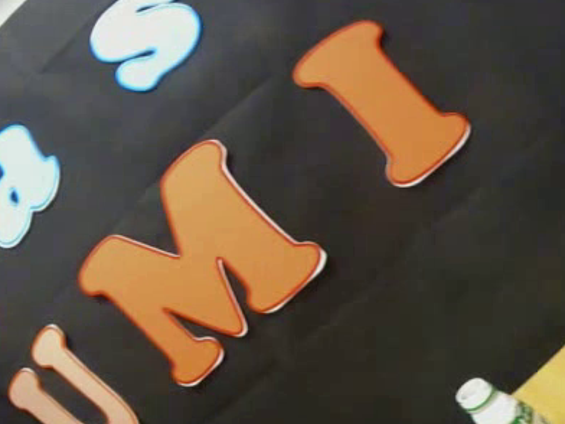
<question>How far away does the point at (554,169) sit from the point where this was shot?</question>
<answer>That's 65.8 centimeters.</answer>
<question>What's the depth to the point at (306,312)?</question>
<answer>That's 73.2 centimeters.</answer>
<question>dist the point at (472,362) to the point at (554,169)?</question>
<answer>It's about 39.9 centimeters.</answer>
